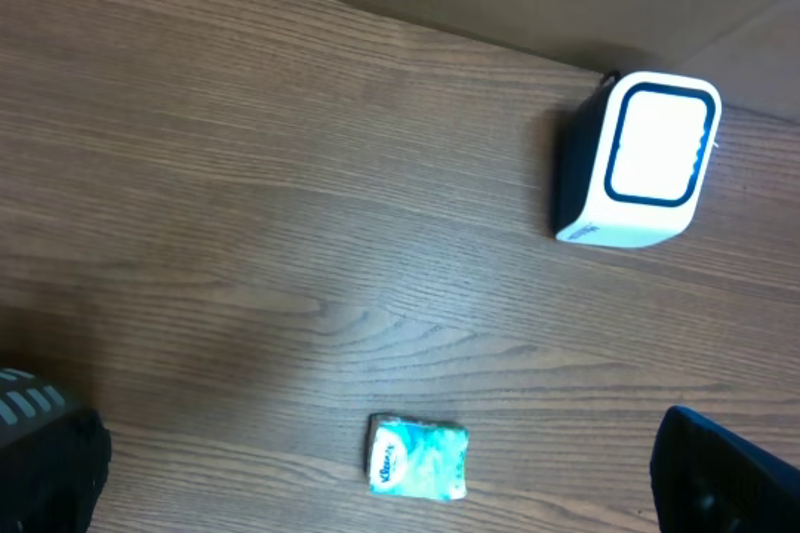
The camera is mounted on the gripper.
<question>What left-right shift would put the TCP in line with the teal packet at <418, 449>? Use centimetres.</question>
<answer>right by 4.9</answer>
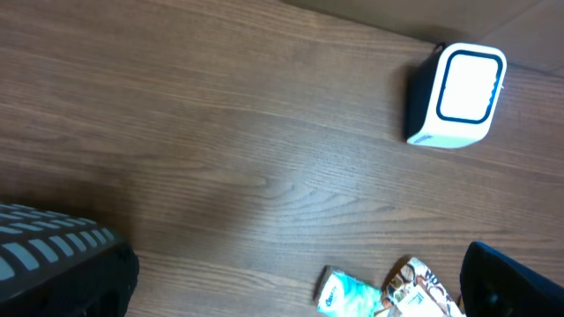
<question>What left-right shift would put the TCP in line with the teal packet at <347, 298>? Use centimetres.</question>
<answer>right by 8.2</answer>
